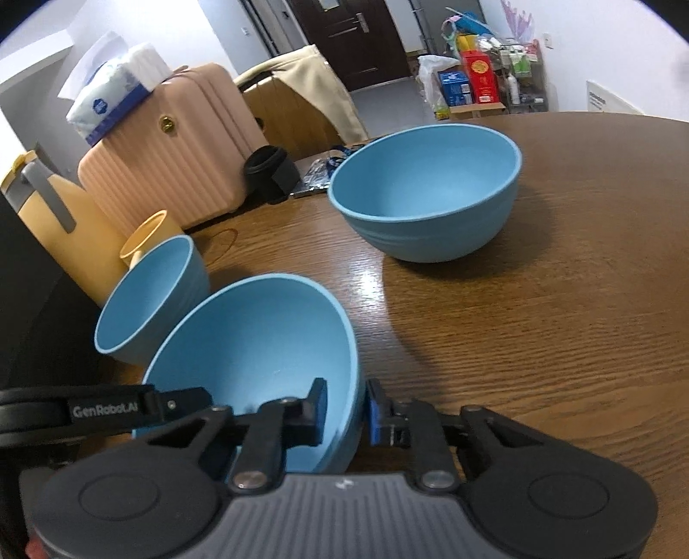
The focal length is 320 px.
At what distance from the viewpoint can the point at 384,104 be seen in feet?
9.925

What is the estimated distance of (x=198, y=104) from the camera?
0.332 m

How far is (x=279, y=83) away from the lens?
51.9cm

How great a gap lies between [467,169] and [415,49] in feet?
15.440

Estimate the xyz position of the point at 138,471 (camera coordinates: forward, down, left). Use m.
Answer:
(0.050, 0.033, 0.043)

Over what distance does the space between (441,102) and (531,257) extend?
6.148 ft

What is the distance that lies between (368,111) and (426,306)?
354.5 cm

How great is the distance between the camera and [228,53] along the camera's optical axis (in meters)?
1.834

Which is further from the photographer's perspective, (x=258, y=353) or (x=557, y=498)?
(x=258, y=353)

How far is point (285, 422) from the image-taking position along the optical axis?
0.089 metres

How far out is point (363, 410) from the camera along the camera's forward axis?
126mm

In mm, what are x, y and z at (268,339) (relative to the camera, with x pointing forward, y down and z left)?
(199, 19, 49)

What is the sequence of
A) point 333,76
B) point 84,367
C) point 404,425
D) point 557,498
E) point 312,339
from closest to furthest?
point 557,498
point 404,425
point 312,339
point 84,367
point 333,76

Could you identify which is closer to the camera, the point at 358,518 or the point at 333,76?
the point at 358,518

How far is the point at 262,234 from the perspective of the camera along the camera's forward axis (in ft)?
1.281

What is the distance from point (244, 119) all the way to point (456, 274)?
41.5cm

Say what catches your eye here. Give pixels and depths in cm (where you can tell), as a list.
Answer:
- brown wooden table [560,343]: 17.2 cm
- yellow jug [56,228]
- tissue pack [116,90]: 26.0 cm

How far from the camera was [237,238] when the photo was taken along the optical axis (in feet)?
1.360
